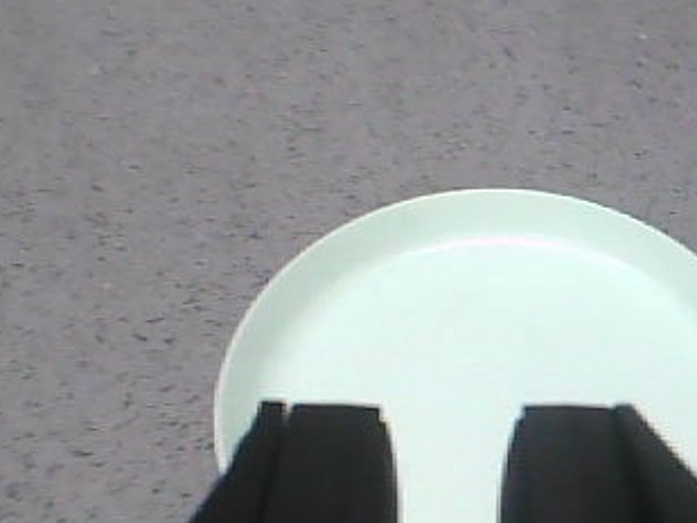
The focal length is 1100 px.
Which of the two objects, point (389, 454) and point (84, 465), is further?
point (84, 465)

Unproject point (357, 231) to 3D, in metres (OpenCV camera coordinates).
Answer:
(0.003, -0.011, 0.410)

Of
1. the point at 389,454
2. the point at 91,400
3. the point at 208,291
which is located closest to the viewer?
the point at 389,454

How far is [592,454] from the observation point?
103mm

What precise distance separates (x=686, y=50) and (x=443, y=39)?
11.5 centimetres

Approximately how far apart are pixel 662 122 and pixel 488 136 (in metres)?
0.076

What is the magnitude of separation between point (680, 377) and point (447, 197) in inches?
4.29

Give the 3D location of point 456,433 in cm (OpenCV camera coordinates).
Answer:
(3.6, 5.7, 36.6)

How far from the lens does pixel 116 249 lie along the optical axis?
17.49 inches

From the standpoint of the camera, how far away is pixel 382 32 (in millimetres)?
531

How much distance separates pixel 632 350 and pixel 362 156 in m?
0.149

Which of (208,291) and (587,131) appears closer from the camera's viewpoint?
(208,291)

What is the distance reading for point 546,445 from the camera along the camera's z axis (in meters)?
0.106

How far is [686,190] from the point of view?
43.7 cm

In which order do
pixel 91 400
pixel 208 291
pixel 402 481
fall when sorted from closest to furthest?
1. pixel 402 481
2. pixel 91 400
3. pixel 208 291

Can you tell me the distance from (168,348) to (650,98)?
0.771ft

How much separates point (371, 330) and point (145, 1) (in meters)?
0.252

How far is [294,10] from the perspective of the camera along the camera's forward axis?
0.550m

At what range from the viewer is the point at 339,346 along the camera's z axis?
39.5 centimetres

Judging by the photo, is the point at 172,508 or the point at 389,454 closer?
the point at 389,454

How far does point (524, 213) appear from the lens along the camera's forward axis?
0.414 meters

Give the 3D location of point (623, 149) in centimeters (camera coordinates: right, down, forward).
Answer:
(11.6, -4.7, 45.7)

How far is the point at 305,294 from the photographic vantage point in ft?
1.314
